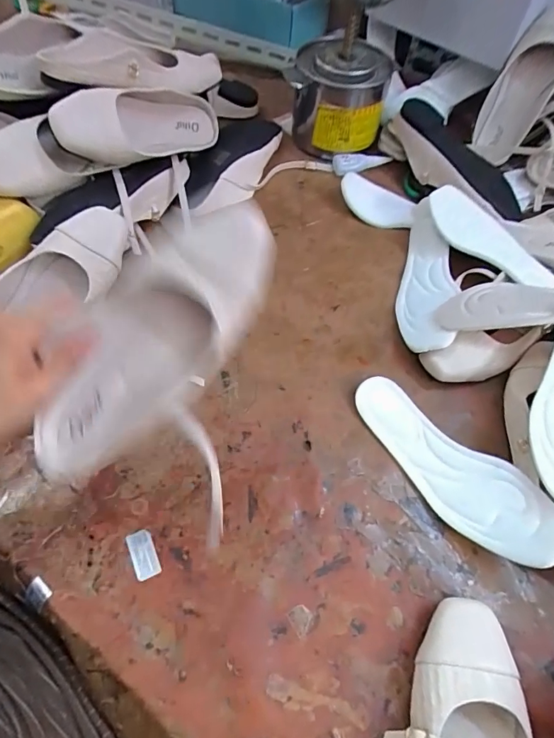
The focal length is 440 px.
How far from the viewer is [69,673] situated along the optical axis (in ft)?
1.21

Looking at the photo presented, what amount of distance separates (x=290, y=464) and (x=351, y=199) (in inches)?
14.52

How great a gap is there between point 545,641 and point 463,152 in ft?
2.09

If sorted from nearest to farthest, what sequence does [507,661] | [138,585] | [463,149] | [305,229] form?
[507,661], [138,585], [305,229], [463,149]

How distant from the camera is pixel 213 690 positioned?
335 millimetres

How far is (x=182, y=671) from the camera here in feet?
1.12

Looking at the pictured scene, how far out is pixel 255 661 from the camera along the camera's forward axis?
1.140 feet

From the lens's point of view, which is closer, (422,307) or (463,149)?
(422,307)

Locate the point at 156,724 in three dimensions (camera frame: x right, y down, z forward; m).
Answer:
(-0.089, 0.262, 0.324)

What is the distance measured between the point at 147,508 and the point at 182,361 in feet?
0.56

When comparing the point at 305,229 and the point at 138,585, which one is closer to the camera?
the point at 138,585

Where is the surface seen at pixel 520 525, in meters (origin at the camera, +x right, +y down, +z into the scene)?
(0.206, 0.133, 0.372)

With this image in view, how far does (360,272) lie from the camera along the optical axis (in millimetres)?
550

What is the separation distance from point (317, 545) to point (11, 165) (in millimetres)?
523

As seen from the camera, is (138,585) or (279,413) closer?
(138,585)

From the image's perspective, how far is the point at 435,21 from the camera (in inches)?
33.52

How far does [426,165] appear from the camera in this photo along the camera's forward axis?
2.025ft

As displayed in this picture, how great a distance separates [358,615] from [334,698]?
0.06m

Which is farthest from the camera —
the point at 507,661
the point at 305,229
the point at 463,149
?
the point at 463,149

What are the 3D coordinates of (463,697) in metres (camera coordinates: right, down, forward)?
(0.131, 0.230, 0.307)

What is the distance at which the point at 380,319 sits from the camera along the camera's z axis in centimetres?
51.5

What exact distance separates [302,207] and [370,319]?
7.93 inches

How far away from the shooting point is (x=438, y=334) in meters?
0.47
